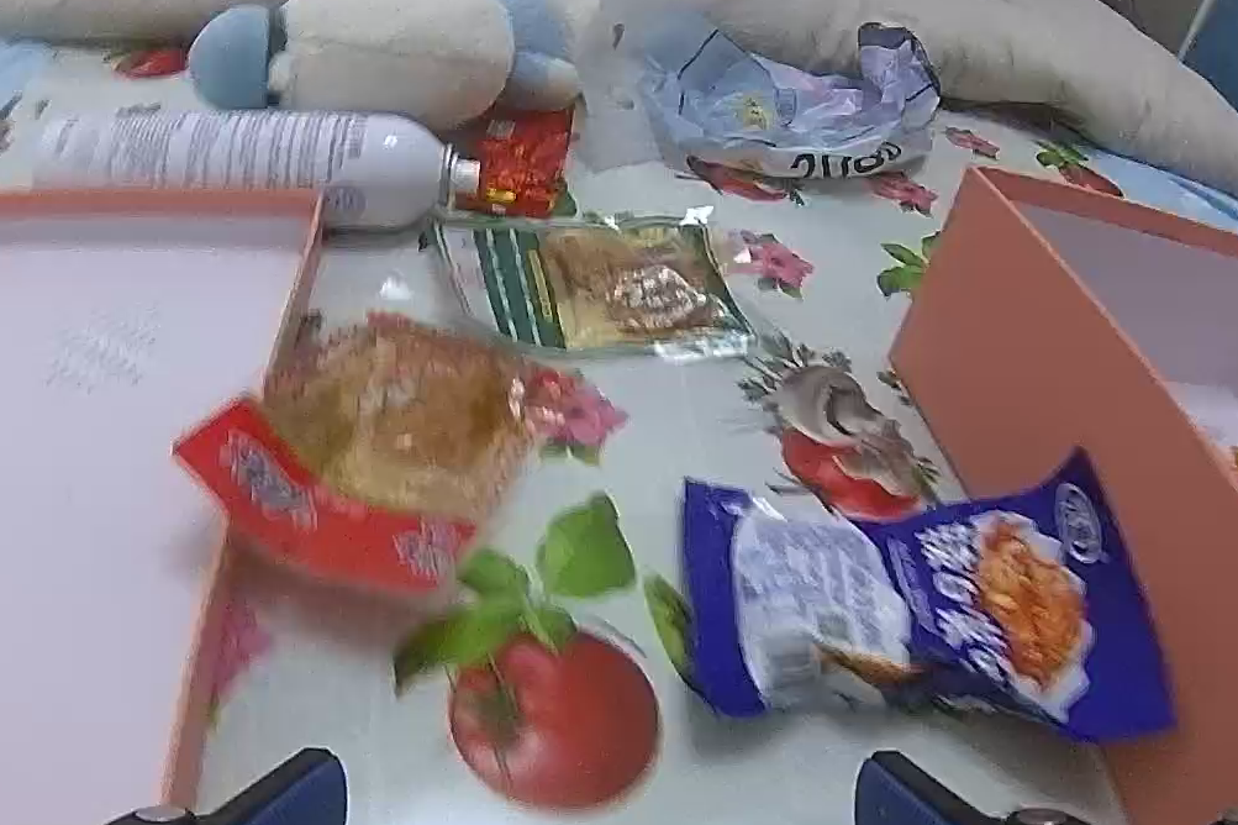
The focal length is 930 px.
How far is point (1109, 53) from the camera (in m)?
0.780
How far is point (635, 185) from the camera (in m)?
0.522
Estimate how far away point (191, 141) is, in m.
0.392
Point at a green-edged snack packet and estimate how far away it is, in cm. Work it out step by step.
Pixel: (540, 284)
Opposite edges: (455, 286), (726, 288)
Apparent size = √((726 - 455)² + (288 - 286)²) = 271 px
True size ≈ 13.4 cm
Distance = focal length · true size / apparent size = 930 · 13.4 / 271 = 46.0 cm
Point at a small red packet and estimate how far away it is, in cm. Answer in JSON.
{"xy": [272, 495], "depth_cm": 29.4}
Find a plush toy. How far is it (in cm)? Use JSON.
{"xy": [430, 43], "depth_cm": 42.4}
